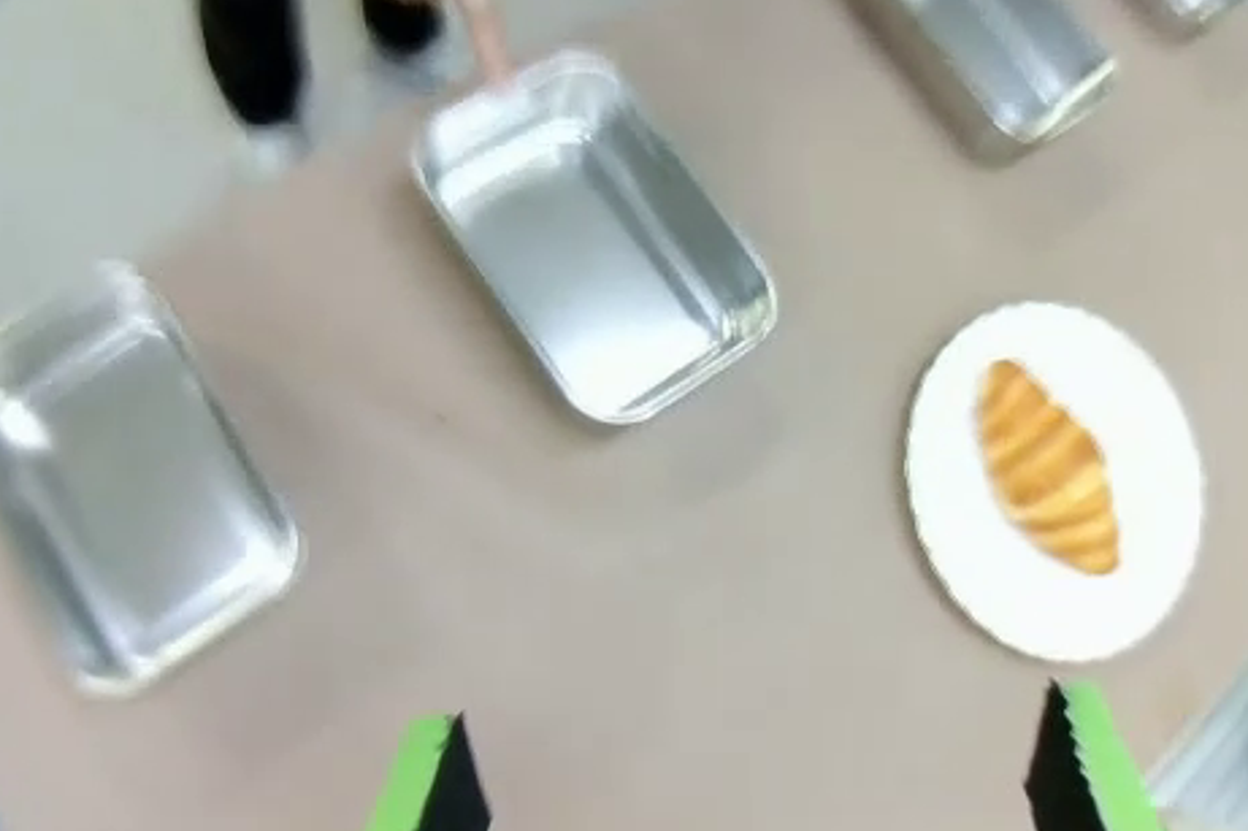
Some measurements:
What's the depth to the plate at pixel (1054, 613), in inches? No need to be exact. 22 in from the camera.
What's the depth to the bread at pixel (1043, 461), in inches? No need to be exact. 21 in from the camera.
